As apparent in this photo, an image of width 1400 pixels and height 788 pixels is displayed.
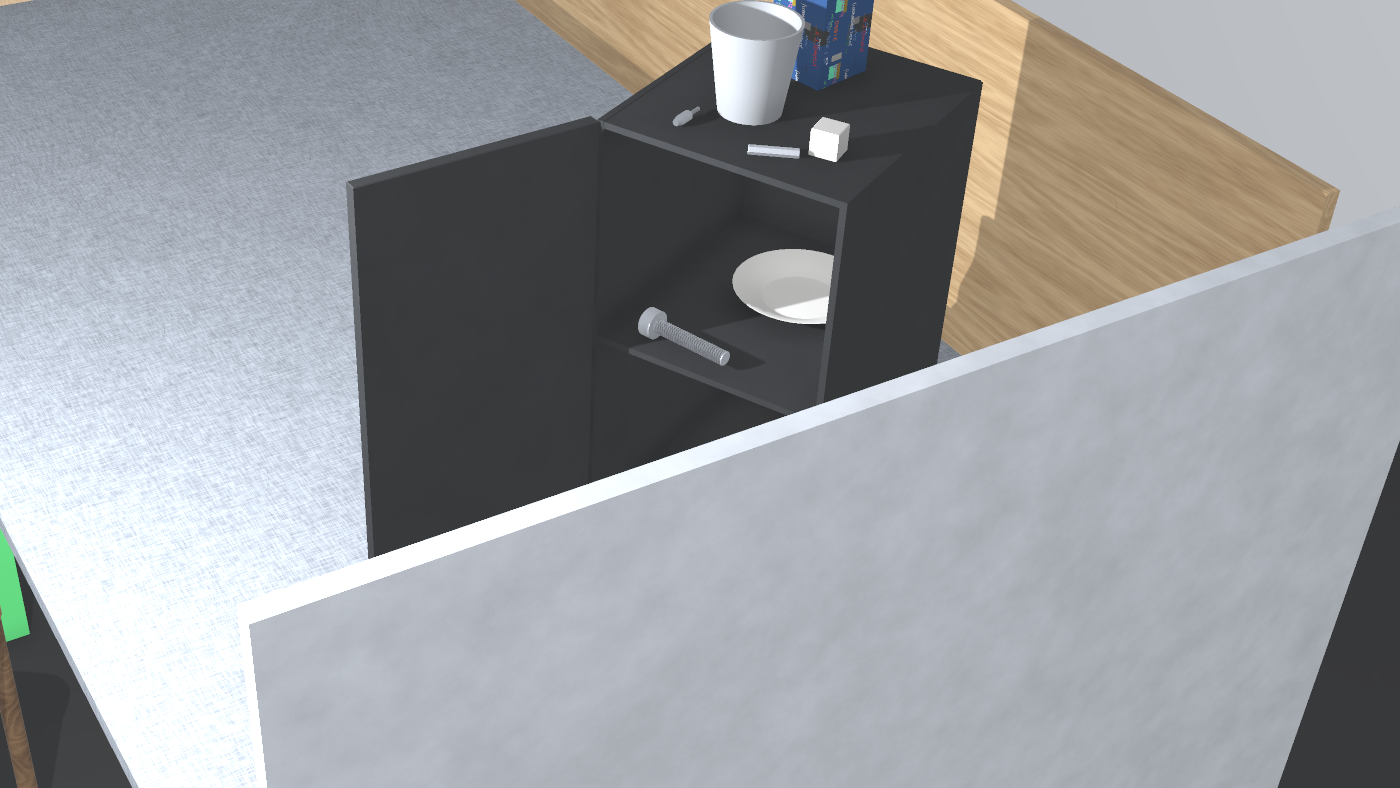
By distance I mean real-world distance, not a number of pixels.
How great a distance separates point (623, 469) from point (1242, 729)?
723 millimetres

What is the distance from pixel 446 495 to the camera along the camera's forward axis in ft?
6.194

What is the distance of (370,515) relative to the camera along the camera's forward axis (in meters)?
1.843

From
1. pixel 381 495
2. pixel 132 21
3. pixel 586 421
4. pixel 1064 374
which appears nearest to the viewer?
pixel 1064 374

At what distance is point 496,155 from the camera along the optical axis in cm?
169.9

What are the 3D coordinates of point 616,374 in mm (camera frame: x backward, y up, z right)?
(-1967, 21, -89)

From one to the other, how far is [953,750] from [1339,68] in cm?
290.5

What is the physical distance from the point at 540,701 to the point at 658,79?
756 mm

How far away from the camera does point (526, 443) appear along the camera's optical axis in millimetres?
1919

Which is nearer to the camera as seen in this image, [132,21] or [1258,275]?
[1258,275]

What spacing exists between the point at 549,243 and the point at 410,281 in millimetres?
152

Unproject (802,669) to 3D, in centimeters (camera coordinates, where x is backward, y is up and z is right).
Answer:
(-144.9, -21.6, 8.0)

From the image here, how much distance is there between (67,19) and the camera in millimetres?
2991

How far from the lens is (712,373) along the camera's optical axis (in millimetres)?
1851

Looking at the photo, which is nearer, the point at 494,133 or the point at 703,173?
the point at 703,173

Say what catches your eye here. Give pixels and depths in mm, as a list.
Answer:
- plug (684, 117): 1750 mm
- block (829, 139): 1703 mm

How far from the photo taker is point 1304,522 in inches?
70.37

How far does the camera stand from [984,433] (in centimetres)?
141.6
